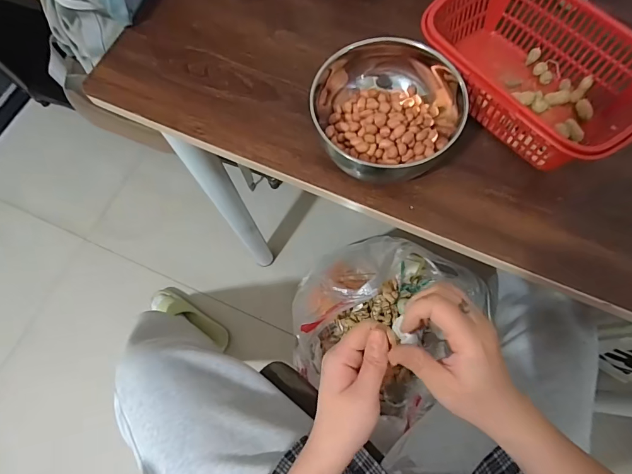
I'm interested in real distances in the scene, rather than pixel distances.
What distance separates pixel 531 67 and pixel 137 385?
0.618 m

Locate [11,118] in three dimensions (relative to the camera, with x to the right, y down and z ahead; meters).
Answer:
(-0.987, -0.381, 1.264)

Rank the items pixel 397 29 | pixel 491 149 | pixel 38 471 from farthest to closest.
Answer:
pixel 38 471 → pixel 397 29 → pixel 491 149

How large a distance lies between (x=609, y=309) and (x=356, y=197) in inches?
9.45

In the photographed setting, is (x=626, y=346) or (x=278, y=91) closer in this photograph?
(x=278, y=91)

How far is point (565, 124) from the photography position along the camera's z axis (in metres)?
0.353

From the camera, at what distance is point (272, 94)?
0.398 metres

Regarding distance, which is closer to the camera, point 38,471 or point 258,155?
point 258,155

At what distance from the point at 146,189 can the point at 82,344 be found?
0.518 m

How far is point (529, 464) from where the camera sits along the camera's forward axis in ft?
0.943

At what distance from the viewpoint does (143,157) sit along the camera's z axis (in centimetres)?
111.5

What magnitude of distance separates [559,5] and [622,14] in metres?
0.163

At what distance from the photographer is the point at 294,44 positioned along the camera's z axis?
0.422 metres

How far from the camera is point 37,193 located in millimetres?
1304

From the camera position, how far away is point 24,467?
1013 mm

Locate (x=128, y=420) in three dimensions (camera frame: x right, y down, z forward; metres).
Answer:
(-0.252, 0.248, 0.499)

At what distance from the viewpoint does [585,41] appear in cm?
34.8

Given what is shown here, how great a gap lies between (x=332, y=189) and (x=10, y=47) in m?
1.250

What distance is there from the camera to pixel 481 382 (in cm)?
27.5

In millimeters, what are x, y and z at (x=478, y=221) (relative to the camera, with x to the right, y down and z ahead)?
(152, -14, 345)

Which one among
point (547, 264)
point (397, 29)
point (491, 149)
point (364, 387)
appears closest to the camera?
point (364, 387)

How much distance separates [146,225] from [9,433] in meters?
0.666

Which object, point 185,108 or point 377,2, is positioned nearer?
point 185,108
